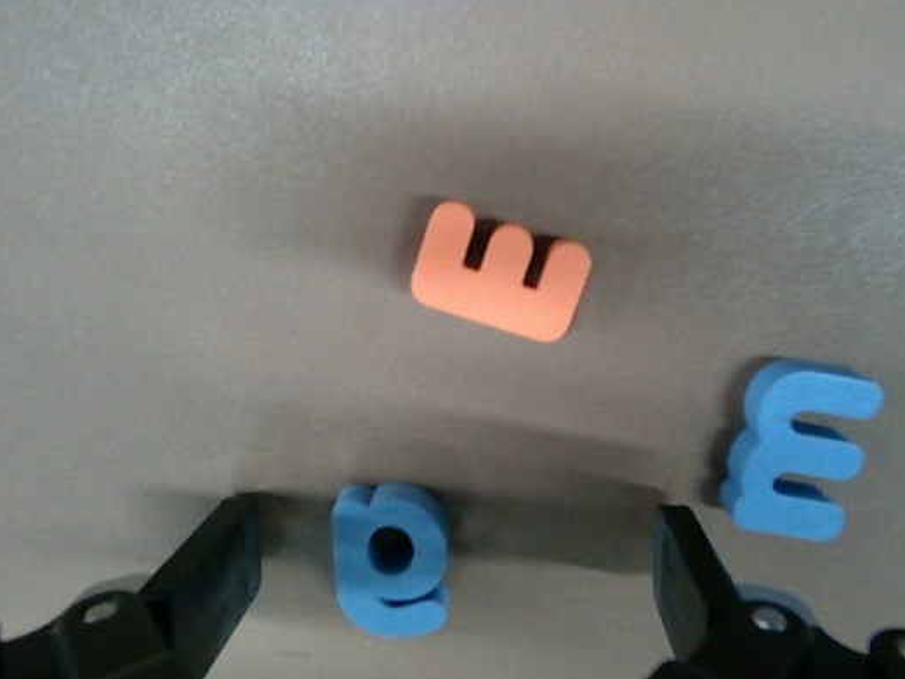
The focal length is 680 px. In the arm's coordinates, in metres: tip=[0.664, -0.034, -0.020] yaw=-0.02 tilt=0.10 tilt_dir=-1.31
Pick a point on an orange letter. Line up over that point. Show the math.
Orange letter: pixel (492, 296)
Where the gripper would land: (458, 536)
Gap right in the image ~ 0.009 m
Gap up in the image ~ 0.064 m
Image right, in the arm's axes = (cos(yaw), sin(yaw)) = (cos(-0.02), sin(-0.02)) = (1.000, -0.020)
Image up, in the arm's axes = (-sin(yaw), cos(yaw)) = (0.020, 1.000)
Move = gap right * image right + gap up * image up = 0.009 * (1.000, -0.020) + 0.064 * (0.020, 1.000) = (0.010, 0.064) m
Goal = tip + move = (0.664, -0.034) + (0.010, 0.064) = (0.674, 0.030) m
Length of the move = sqrt(0.010**2 + 0.064**2) = 0.065 m
Lined up before moving (within 0.02 m)? 0.065 >= 0.02, so no
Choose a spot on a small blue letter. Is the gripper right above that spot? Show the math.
Small blue letter: pixel (388, 527)
Where the gripper would land: (458, 536)
Gap right in the image ~ -0.014 m
Gap up in the image ~ 0.012 m
Image right, in the arm's axes = (cos(yaw), sin(yaw)) = (cos(-0.02), sin(-0.02)) = (1.000, -0.020)
Image up, in the arm's axes = (-sin(yaw), cos(yaw)) = (0.020, 1.000)
Move = gap right * image right + gap up * image up = -0.014 * (1.000, -0.020) + 0.012 * (0.020, 1.000) = (-0.014, 0.012) m
Goal = tip + move = (0.664, -0.034) + (-0.014, 0.012) = (0.650, -0.022) m
Length of the move = sqrt((-0.014)**2 + 0.012**2) = 0.018 m
Lined up (within 0.02 m)? 0.018 < 0.02, so yes
